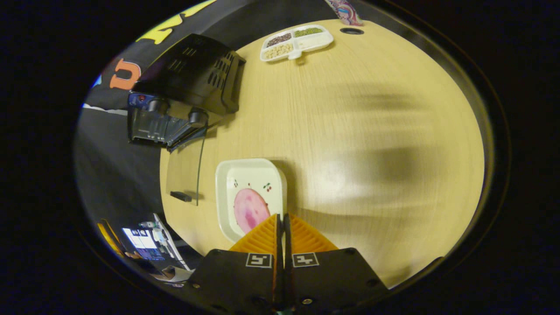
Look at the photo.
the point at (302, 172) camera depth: 17.4 cm.
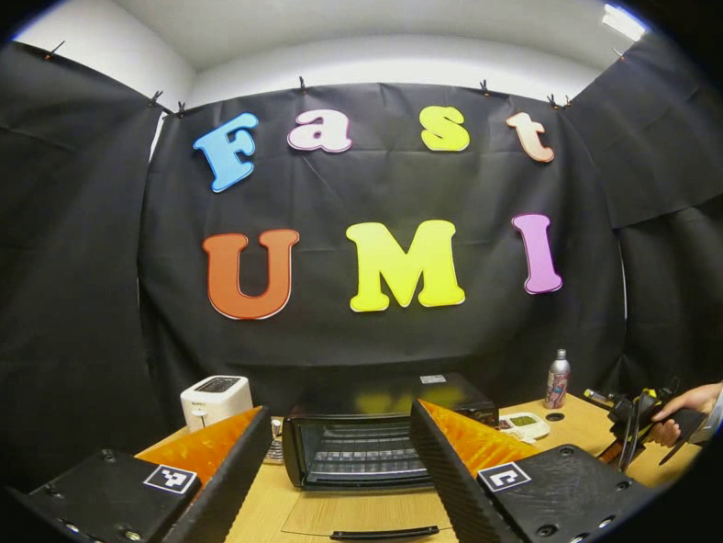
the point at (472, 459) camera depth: 7.8 cm.
